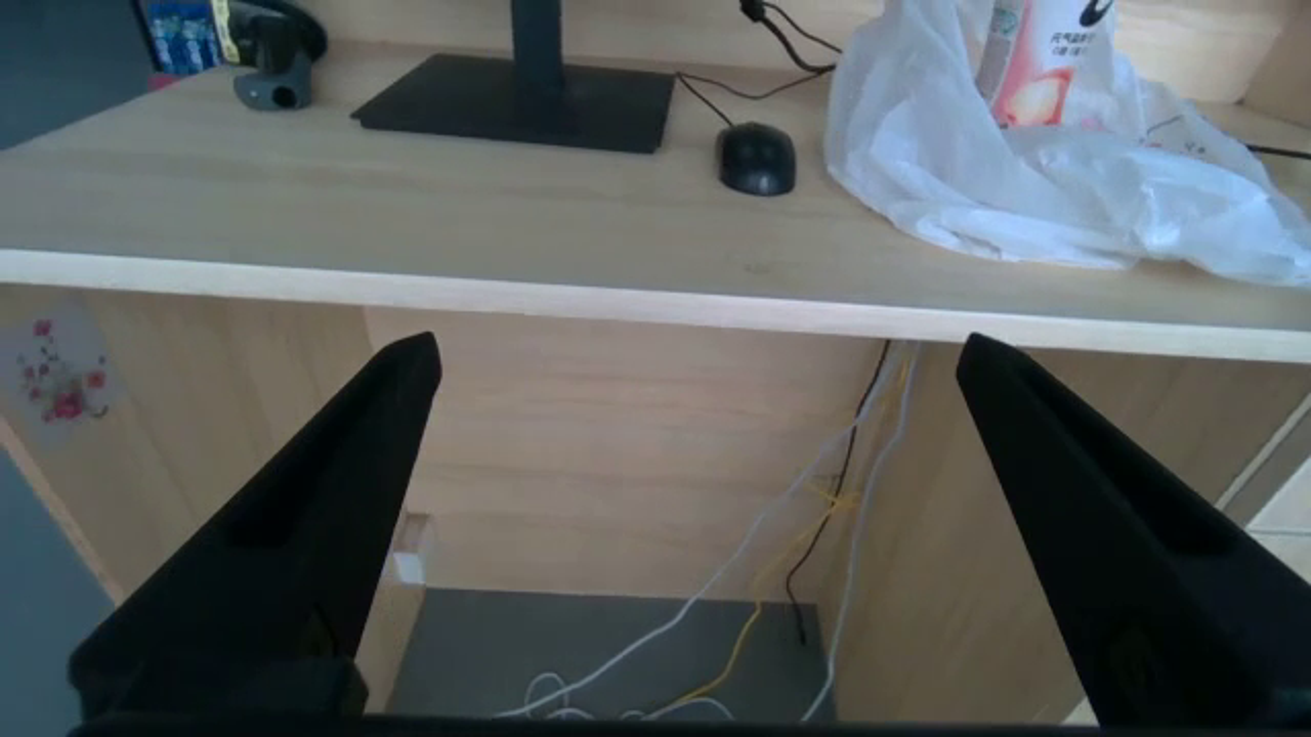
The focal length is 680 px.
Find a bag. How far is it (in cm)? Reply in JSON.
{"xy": [1103, 191], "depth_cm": 34.7}
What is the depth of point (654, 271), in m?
0.357
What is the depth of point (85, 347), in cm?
46.6
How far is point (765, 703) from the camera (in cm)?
115.6
